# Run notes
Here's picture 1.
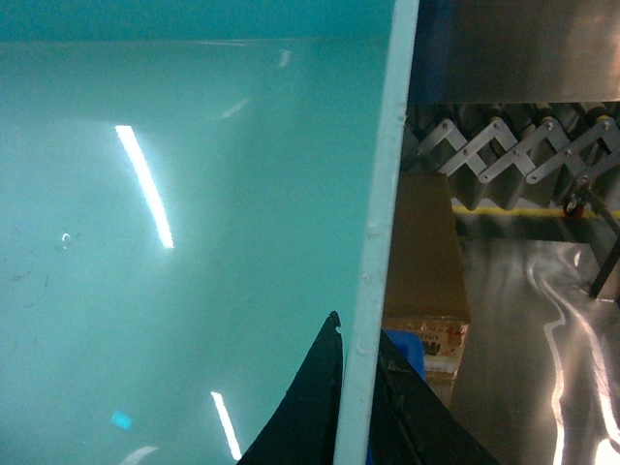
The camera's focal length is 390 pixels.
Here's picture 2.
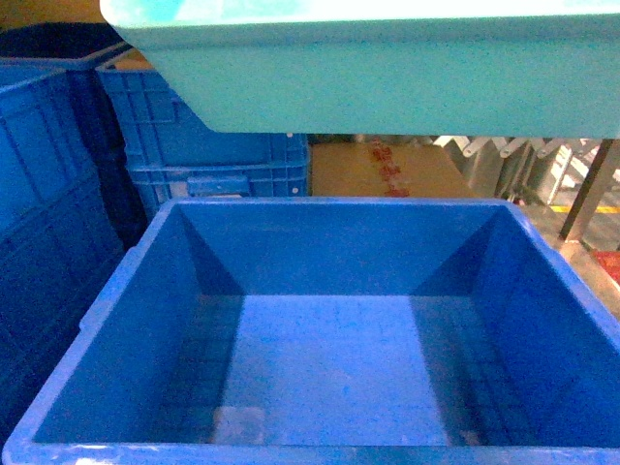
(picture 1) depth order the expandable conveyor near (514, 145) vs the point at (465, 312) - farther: The expandable conveyor near (514, 145)
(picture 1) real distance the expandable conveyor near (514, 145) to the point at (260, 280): 38 inches
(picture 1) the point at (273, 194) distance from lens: 7 inches
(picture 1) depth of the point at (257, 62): 7 inches
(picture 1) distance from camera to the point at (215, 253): 7 inches
